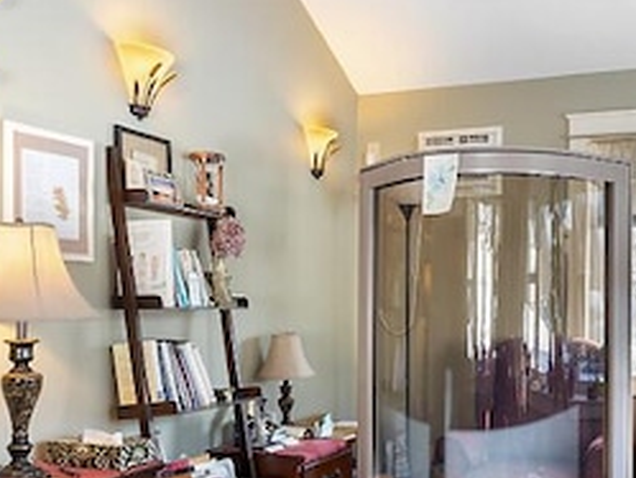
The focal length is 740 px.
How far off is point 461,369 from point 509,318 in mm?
251

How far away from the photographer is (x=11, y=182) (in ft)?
8.79

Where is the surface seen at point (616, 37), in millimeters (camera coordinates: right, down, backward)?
(1562, -1052, -3764)

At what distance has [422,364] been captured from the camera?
8.51 feet

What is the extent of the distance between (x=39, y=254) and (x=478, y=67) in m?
2.76

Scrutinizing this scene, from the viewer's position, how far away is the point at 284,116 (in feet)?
13.2

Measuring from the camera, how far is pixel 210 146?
11.6 ft

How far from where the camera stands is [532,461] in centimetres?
247

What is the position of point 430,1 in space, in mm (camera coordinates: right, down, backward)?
(609, -1213, -3954)

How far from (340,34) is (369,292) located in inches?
85.0

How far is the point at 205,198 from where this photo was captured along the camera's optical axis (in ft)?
11.0

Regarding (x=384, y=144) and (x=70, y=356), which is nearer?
(x=70, y=356)

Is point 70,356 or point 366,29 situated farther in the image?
point 366,29

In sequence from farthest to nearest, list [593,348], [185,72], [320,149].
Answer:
1. [320,149]
2. [185,72]
3. [593,348]

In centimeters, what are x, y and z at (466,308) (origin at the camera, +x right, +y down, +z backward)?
(53, 24, -256)

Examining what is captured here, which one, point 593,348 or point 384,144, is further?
point 384,144

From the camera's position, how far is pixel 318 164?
4183 millimetres

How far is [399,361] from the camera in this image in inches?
103

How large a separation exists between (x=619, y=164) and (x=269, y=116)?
201cm

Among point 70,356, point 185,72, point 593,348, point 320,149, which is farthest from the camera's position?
point 320,149

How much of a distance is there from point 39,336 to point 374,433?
117 cm

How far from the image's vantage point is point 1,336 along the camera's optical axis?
2.63m

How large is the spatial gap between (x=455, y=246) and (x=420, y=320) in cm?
30
